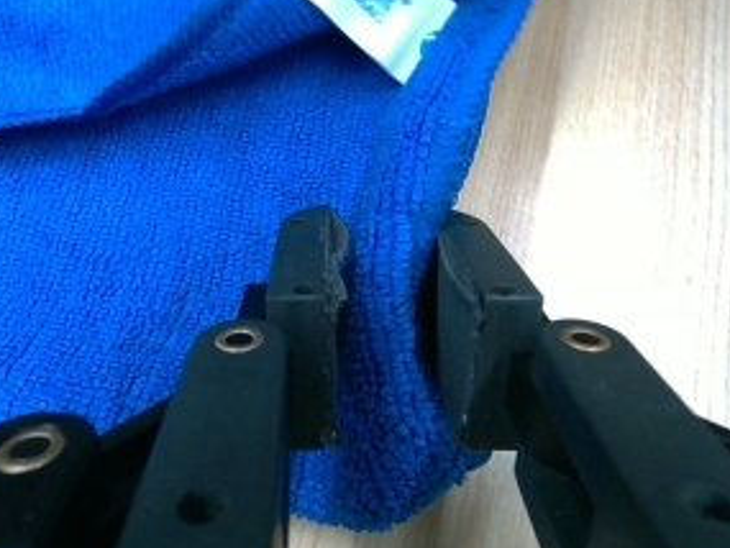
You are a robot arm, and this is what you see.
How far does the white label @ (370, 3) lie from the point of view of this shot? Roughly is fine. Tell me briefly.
About 0.11 m from the camera.
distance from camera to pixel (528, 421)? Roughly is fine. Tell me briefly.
I'd estimate 0.07 m.
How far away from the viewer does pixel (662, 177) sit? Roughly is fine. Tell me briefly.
About 0.12 m from the camera.
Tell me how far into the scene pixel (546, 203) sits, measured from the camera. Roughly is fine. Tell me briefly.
About 0.12 m from the camera.
